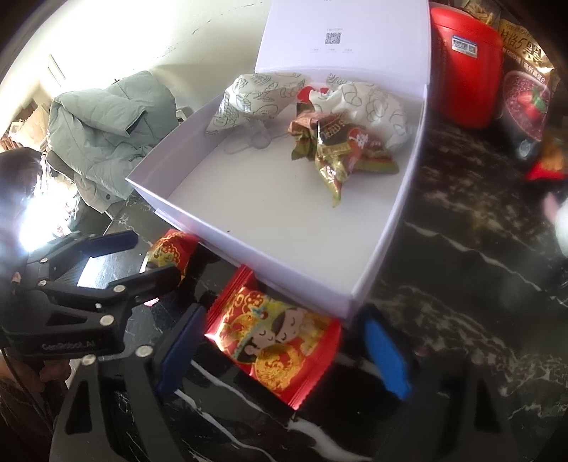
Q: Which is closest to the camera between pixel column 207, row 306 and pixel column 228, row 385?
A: pixel column 228, row 385
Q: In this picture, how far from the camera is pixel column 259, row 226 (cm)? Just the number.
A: 16.4
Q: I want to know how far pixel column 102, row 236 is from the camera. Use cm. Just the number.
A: 14.5
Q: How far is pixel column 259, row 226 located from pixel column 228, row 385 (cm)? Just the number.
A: 11.5
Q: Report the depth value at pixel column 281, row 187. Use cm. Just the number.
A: 17.7
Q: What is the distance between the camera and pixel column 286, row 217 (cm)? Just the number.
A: 16.1
